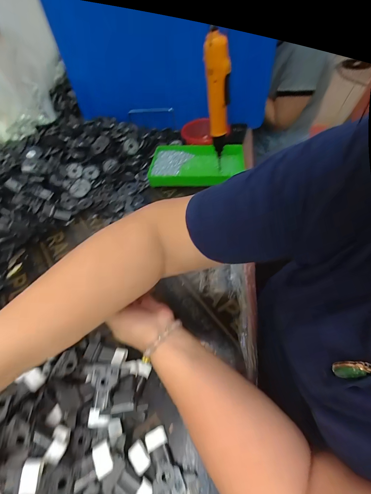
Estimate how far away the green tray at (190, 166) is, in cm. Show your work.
Edge pixels: (149, 166), (244, 166)
Real span parallel to the image plane ≈ 26.3 cm
Span in the image = 244 - 149 = 95 px
Focal length ≈ 230 px
Depth = focal length · real span / span in the image = 230 · 26.3 / 95 = 63.7 cm
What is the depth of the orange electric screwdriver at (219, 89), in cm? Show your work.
Edge pixels: (209, 31), (221, 168)
Real span parallel to the image plane ≈ 27.3 cm
Span in the image = √((221 - 209)² + (168 - 31)²) = 138 px
Depth = focal length · real span / span in the image = 230 · 27.3 / 138 = 45.5 cm
